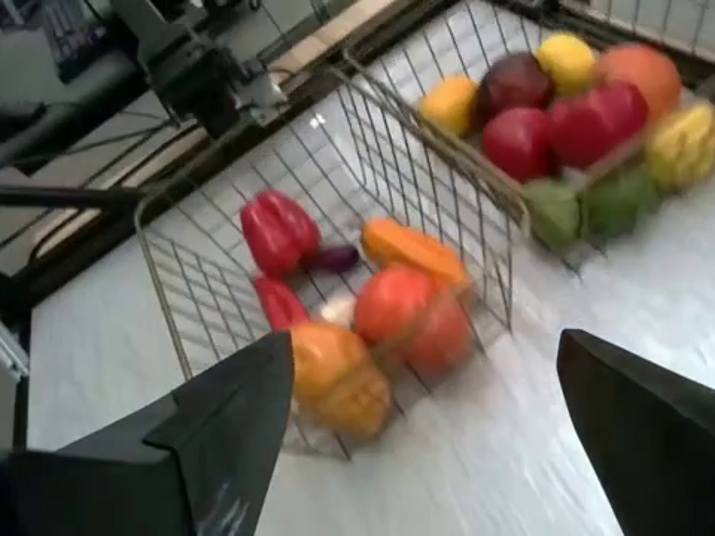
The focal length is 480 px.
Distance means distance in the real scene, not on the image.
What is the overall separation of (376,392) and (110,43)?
2.924 feet

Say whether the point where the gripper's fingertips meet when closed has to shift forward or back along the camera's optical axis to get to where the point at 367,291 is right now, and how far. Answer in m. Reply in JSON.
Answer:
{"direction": "forward", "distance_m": 0.248}

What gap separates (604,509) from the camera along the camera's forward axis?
0.28 metres

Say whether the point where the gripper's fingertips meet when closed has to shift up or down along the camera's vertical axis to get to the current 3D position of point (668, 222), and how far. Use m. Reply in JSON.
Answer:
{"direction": "up", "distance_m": 0.055}

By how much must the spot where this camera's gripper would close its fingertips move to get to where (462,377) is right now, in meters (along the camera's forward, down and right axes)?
(0.256, 0.064, 0.065)

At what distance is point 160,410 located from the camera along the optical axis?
7.0 cm

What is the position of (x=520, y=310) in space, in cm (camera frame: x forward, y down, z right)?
(37.6, 3.4, 12.9)

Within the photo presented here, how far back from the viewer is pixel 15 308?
636 millimetres

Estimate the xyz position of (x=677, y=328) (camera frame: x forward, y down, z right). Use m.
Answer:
(0.320, 0.042, 0.220)

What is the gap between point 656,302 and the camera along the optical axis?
336 mm

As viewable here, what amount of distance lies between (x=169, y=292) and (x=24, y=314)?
236 millimetres

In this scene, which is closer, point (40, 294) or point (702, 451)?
point (702, 451)

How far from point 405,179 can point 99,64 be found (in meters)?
0.69

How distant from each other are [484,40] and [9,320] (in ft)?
2.30

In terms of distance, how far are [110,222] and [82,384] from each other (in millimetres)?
239

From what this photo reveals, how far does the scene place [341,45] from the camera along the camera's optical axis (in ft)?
2.31

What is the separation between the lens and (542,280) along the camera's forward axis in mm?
382

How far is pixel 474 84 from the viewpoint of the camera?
485 millimetres

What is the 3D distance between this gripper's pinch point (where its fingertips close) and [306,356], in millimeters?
242

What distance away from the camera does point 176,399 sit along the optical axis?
0.07 meters

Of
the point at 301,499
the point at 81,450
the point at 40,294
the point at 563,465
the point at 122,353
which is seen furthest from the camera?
the point at 40,294

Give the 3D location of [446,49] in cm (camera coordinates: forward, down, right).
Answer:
(62.0, -28.3, 11.5)

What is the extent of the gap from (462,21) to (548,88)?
276 millimetres

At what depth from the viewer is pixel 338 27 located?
751 millimetres

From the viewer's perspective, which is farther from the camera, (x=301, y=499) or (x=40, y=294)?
(x=40, y=294)

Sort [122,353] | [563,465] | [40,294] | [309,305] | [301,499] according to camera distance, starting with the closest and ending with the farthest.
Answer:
[563,465] < [301,499] < [309,305] < [122,353] < [40,294]

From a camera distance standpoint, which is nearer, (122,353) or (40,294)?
(122,353)
